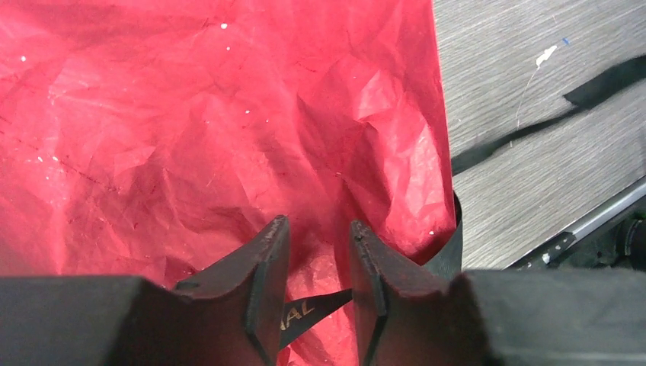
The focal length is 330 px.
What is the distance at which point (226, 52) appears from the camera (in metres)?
0.15

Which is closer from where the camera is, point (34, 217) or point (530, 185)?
point (34, 217)

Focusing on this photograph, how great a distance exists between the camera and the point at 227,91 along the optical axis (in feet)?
0.50

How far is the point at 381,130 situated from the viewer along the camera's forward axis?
0.483 ft

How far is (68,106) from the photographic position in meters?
0.13

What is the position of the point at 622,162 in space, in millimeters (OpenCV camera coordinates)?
(294, -23, 320)

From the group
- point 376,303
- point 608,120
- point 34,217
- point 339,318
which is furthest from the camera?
point 608,120

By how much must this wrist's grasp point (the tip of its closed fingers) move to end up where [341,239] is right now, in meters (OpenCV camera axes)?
(0.013, 0.012, 0.032)

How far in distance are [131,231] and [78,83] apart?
0.223 feet

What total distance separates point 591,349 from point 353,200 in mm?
137

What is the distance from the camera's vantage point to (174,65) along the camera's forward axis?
0.471 ft

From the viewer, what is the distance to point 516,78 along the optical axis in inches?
11.42

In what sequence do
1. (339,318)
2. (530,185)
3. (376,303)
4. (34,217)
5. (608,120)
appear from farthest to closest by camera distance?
(608,120) > (530,185) > (339,318) > (34,217) > (376,303)

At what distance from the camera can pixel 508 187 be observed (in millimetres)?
286

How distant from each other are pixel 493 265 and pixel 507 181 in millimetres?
74

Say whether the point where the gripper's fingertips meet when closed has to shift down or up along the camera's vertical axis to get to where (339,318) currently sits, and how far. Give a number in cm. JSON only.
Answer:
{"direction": "down", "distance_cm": 6.6}

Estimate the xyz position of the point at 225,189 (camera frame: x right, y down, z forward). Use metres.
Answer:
(-0.049, 0.002, 0.164)

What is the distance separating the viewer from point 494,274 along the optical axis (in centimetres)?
3.5

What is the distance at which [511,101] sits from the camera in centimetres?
28.8

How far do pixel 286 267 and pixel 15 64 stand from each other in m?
0.14

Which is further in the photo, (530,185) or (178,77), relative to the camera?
(530,185)

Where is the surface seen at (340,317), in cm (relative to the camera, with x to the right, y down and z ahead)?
(1.1, 8.3, 20.6)

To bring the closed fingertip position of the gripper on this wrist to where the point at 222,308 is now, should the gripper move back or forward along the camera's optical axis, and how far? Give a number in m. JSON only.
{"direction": "back", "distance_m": 0.090}

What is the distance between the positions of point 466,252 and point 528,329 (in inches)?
10.51

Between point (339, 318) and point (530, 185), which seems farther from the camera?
point (530, 185)

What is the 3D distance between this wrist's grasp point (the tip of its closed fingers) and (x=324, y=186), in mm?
29

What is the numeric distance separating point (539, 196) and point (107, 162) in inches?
12.90
